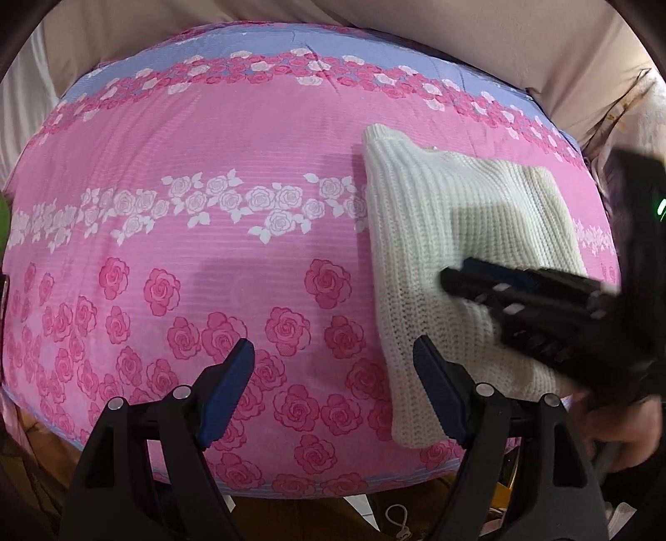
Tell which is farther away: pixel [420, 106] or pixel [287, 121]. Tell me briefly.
Pixel [420, 106] lies farther out.
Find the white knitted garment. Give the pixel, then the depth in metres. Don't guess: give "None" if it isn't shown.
[449, 233], 0.19 meters
